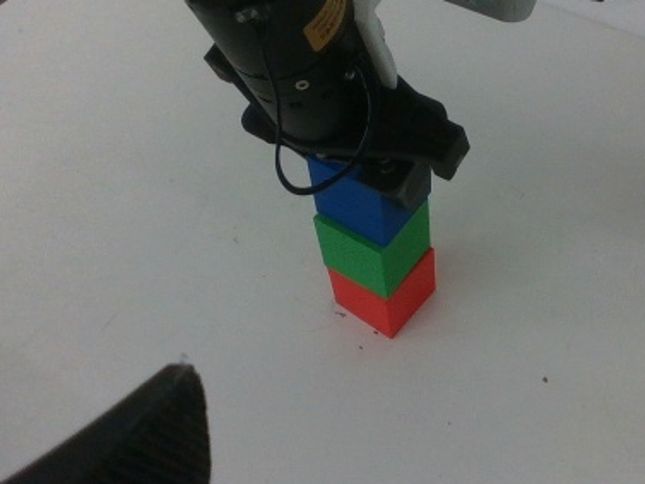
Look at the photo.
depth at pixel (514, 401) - 0.487 m
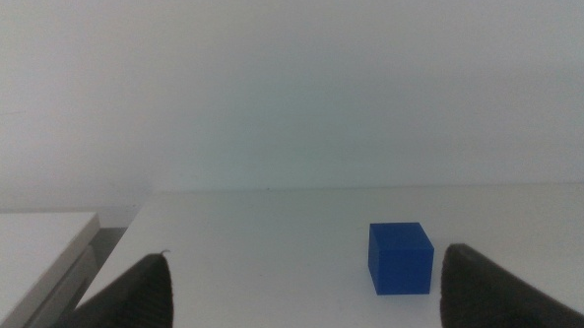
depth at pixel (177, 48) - 0.585 m
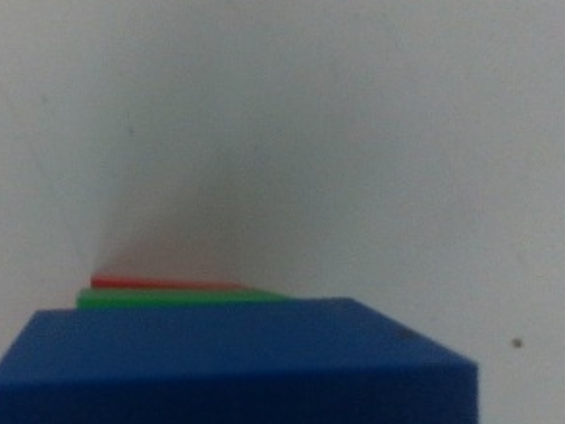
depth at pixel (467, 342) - 0.308 m
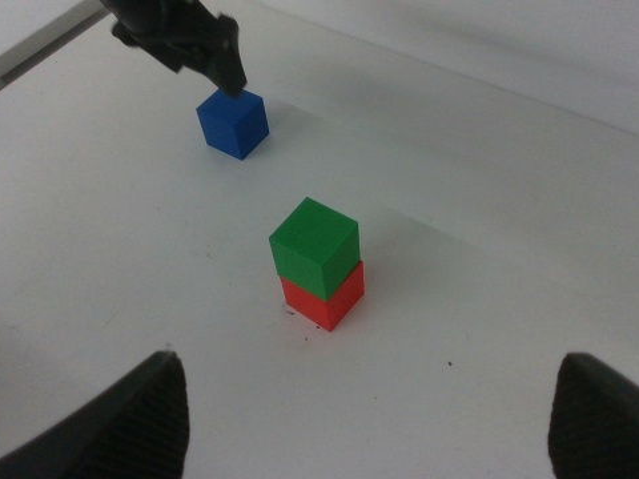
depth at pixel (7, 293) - 0.569 m
